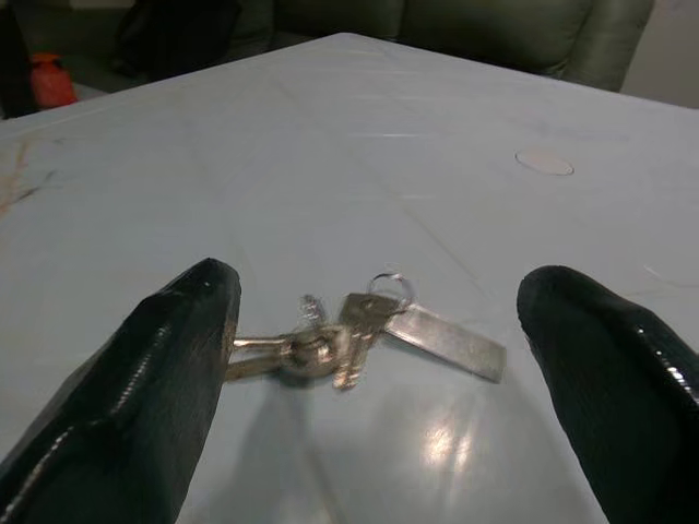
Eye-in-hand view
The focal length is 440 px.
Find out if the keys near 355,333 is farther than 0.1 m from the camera Yes.
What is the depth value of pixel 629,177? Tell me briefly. I'd say 0.375 m.
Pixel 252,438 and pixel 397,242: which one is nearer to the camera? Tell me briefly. Pixel 252,438 sits closer.
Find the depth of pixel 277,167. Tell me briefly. Pixel 277,167 sits about 0.330 m away.
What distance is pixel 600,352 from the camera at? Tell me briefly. Somewhere near 0.073 m.
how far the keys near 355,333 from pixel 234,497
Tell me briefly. Somewhere around 0.081 m.
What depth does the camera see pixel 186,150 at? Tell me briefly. The depth is 0.340 m.
